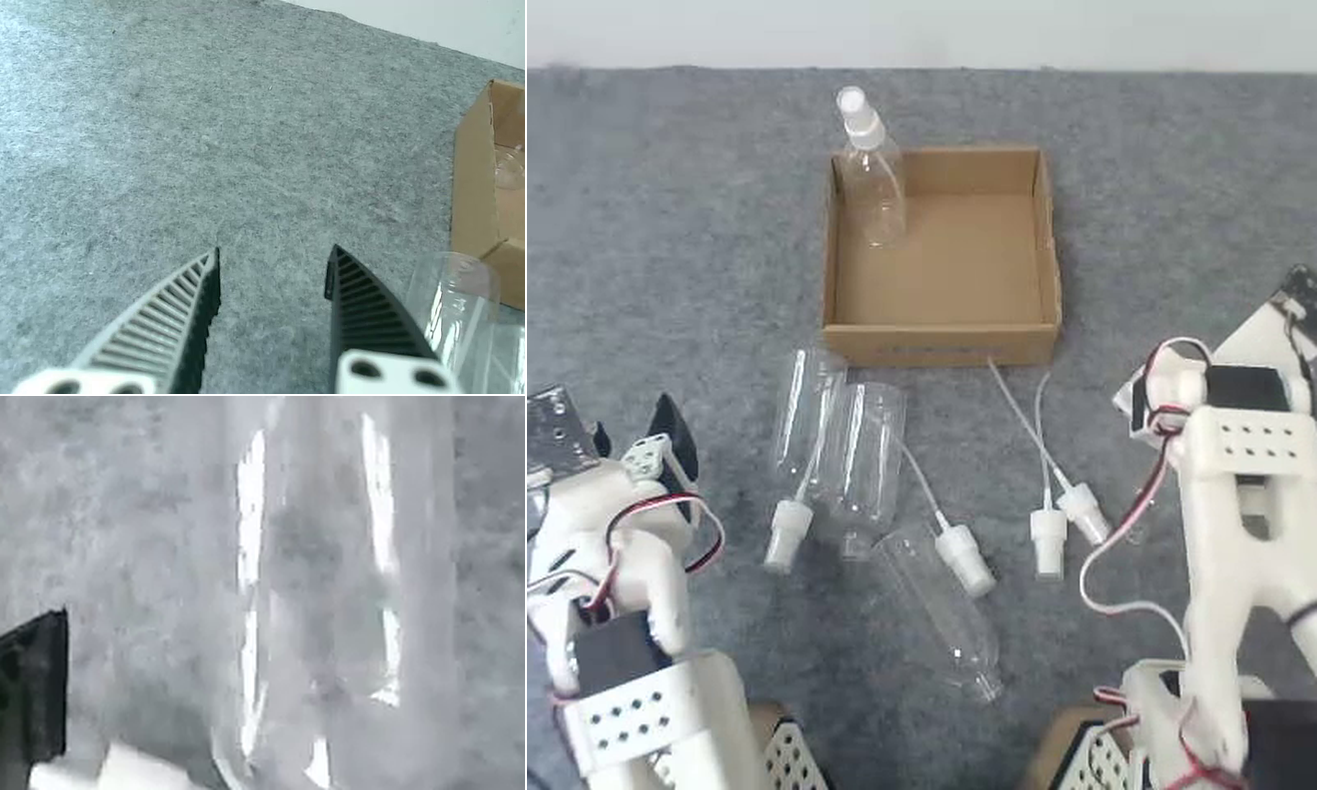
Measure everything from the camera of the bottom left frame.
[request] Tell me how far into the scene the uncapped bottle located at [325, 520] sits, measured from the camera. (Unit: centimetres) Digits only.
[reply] 17.8
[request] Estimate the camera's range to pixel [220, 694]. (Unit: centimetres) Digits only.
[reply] 19.0
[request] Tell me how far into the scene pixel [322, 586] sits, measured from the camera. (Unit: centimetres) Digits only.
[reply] 18.1
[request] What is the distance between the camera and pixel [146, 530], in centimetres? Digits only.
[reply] 18.3
